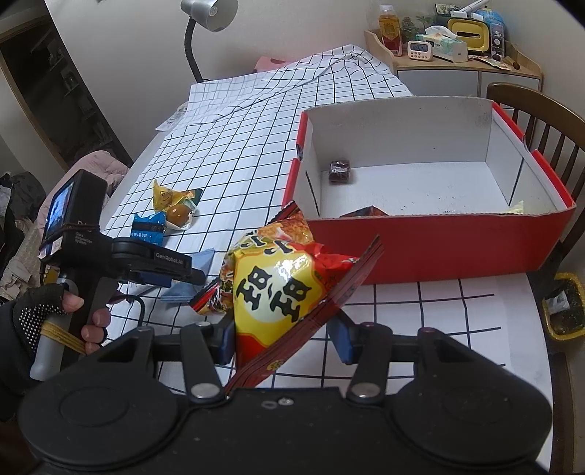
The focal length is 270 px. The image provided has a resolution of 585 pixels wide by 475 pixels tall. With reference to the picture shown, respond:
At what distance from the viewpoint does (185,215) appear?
16.34 inches

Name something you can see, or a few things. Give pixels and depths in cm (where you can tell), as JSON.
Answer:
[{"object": "red box", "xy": [439, 238], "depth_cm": 19.2}, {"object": "wooden chair", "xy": [548, 121]}, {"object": "small dark snack", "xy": [340, 171], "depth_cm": 36.3}, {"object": "yellow bin", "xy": [565, 305]}]

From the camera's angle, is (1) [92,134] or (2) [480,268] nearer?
(2) [480,268]

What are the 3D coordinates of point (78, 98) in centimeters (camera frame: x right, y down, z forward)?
(-248.1, -178.7, 213.2)

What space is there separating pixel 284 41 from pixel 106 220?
880 mm

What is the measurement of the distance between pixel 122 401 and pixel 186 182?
52.2 cm

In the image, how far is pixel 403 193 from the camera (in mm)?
336

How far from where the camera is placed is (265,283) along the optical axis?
0.380 ft

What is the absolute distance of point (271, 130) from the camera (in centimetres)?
54.8

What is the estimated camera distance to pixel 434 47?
1.888 feet

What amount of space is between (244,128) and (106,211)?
0.401 metres

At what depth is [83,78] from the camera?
84.2cm

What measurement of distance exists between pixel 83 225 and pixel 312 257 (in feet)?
0.576

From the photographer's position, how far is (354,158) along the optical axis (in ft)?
1.243

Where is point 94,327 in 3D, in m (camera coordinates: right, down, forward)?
(-0.170, 0.069, 0.189)

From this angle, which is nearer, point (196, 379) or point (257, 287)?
point (196, 379)

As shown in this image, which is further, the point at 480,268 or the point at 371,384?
the point at 480,268

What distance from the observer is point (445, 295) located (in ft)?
0.781
